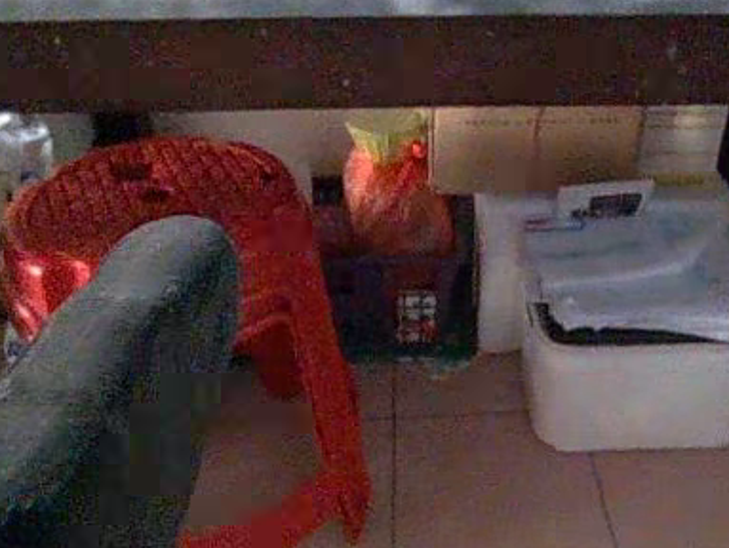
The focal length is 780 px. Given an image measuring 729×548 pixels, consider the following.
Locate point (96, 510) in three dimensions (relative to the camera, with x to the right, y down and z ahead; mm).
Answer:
(-21, 19, 66)

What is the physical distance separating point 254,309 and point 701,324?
0.526 metres

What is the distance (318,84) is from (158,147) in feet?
1.250

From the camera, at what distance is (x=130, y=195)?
793 mm

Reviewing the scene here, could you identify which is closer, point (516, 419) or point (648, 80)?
point (648, 80)

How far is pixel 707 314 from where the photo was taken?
2.936 ft

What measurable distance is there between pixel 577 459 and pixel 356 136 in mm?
542

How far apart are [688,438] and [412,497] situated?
1.252 feet

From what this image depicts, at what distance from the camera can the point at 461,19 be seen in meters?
0.499

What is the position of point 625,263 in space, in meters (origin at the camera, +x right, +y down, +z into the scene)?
(0.330, -0.013, 0.954)

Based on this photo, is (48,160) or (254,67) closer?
(254,67)

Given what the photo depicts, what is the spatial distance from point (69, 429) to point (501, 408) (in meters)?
1.104

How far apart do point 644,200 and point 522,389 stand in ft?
1.098

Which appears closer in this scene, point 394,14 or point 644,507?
point 394,14

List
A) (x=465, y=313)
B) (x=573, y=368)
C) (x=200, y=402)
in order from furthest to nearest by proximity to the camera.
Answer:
(x=465, y=313), (x=573, y=368), (x=200, y=402)

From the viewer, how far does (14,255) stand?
726 mm

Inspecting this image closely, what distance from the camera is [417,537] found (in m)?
0.975

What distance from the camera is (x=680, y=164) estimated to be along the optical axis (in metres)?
1.101

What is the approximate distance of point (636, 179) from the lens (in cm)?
99.6

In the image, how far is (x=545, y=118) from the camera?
1.041m

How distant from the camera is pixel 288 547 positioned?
906mm

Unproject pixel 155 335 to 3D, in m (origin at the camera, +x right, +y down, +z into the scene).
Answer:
(-0.019, 0.006, 0.076)

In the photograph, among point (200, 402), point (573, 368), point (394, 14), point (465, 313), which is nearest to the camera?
point (200, 402)
